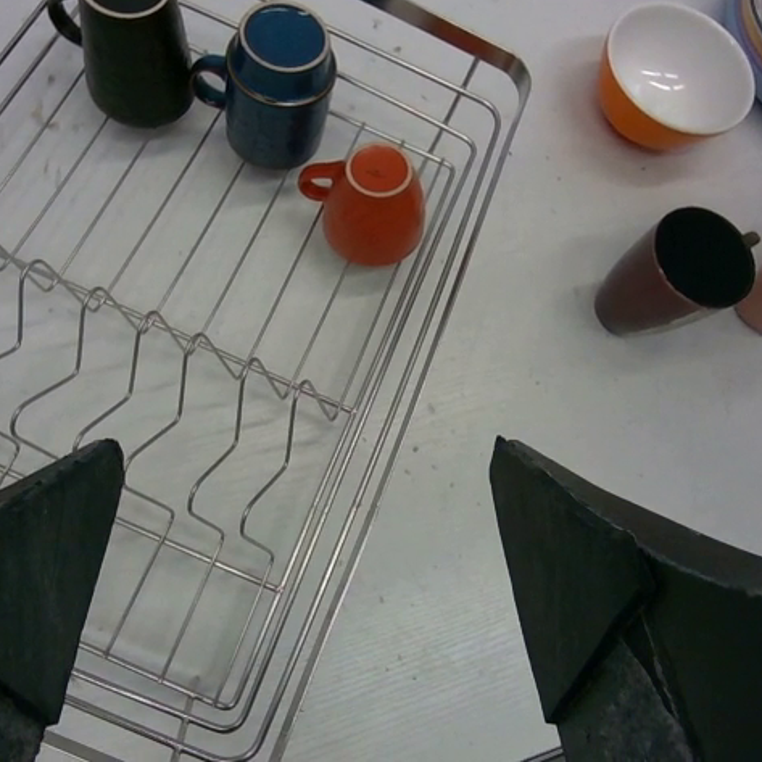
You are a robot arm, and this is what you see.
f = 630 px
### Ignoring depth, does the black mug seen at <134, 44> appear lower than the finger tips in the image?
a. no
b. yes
a.

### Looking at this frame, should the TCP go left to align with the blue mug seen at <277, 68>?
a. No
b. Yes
b.

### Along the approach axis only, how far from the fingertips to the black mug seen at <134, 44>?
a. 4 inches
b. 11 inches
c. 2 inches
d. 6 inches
b.

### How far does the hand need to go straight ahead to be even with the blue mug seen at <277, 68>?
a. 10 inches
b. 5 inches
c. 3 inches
a.

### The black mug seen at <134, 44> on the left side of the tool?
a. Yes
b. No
a.

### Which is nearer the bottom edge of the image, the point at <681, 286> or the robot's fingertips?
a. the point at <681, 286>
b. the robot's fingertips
b.

